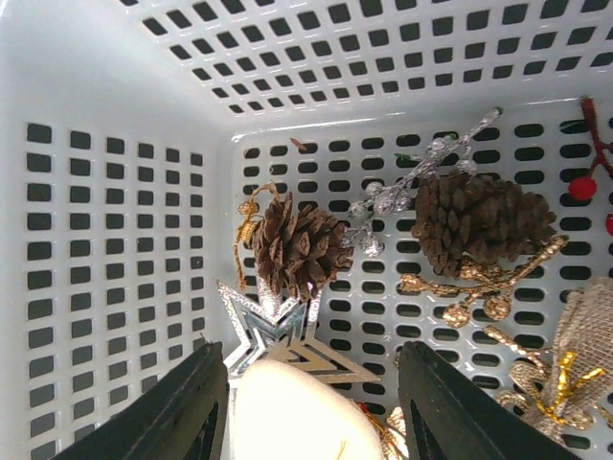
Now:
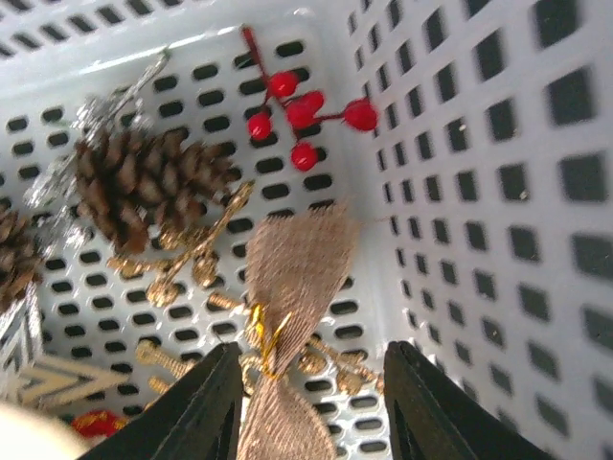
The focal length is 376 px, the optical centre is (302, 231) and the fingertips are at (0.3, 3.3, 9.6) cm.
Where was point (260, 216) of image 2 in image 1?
[554, 267]
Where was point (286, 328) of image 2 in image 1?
[589, 381]
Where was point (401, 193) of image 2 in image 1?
out of view
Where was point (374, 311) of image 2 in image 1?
out of view
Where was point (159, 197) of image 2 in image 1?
[504, 237]
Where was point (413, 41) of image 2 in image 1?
out of view
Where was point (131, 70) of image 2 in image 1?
[462, 118]
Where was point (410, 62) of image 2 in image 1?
out of view
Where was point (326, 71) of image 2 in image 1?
out of view
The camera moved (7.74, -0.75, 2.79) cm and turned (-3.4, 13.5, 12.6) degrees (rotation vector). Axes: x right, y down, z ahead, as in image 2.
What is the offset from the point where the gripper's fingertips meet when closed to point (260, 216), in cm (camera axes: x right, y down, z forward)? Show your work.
Match in image 1: (554, 267)
Lens distortion: small
With the camera's turn undone = (554, 267) rotated by (3.4, -13.5, -12.6) degrees = (441, 201)
Shift in x = 441 - 260 = 181 px
Pixels from centre = 441 - 302 = 139 px
Depth = (focal length * move right - pixels from centre * move ahead) / shift = (376 * 7.74 - 139 * 2.79) / 181 = (2910.24 - 387.81) / 181 = 2522.43 / 181 = 13.9 cm
Right of the camera = (x - centre x) * depth / focal length = (260 - 302) * 13.9 / 376 = -1.6 cm
Down from the camera = (y - centre y) * depth / focal length = (216 - 231) * 13.9 / 376 = -0.6 cm
Offset = (right, down, depth) - fingertips = (-1.6, -0.6, 13.9) - (0.3, 3.3, 9.6) = (-1.9, -3.9, 4.3) cm
If I closed now, would that point be between the fingertips? no
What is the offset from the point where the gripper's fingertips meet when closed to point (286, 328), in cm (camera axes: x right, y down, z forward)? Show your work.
Match in image 1: (589, 381)
Lens distortion: small
With the camera's turn undone = (589, 381) rotated by (3.4, -13.5, -12.6) degrees = (484, 290)
Shift in x = 484 - 286 = 198 px
Pixels from centre = 484 - 302 = 182 px
Depth = (focal length * move right - pixels from centre * move ahead) / shift = (376 * 7.74 - 182 * 2.79) / 198 = (2910.24 - 507.78) / 198 = 2402.46 / 198 = 12.1 cm
Right of the camera = (x - centre x) * depth / focal length = (286 - 302) * 12.1 / 376 = -0.5 cm
Down from the camera = (y - centre y) * depth / focal length = (328 - 231) * 12.1 / 376 = 3.1 cm
Offset = (right, down, depth) - fingertips = (-0.5, 3.1, 12.1) - (0.3, 3.3, 9.6) = (-0.8, -0.2, 2.5) cm
If I closed now, would that point be between the fingertips? no
